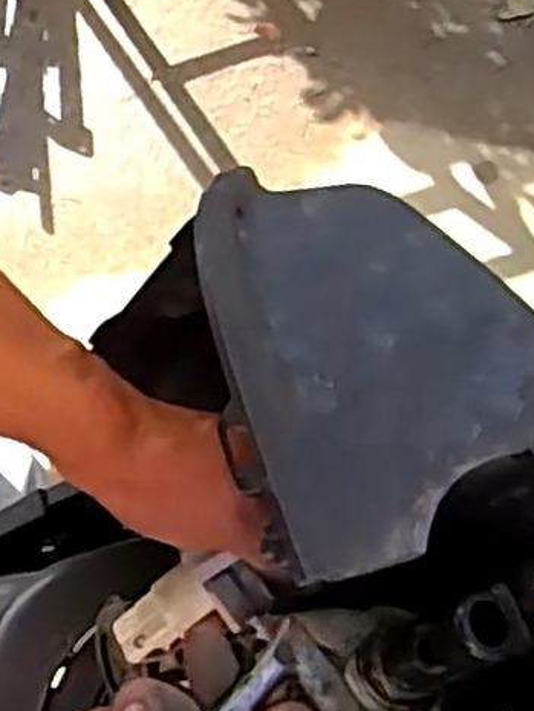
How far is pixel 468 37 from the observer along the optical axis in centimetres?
148.5

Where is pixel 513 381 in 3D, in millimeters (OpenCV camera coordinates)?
(87, 9, 354)

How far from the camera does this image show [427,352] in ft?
1.15

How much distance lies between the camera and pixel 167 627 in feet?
1.54

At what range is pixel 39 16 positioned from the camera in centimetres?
159.2

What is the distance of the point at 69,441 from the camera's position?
0.43 m

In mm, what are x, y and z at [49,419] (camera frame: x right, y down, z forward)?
(-90, 26, 419)

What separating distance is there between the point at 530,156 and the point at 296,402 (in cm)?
120.9

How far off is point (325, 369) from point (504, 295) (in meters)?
0.09

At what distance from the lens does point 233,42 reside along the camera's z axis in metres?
1.53

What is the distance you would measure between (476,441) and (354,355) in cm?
5.0

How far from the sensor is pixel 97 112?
1.52 m

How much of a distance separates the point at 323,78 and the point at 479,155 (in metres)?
0.27

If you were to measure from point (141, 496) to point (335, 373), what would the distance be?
0.14 m

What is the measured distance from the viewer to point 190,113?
5.002 ft

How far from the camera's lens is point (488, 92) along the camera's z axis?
146.5 centimetres

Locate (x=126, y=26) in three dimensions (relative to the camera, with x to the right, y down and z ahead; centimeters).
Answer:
(-22.7, -53.1, 157.5)

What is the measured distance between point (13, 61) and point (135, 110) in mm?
235
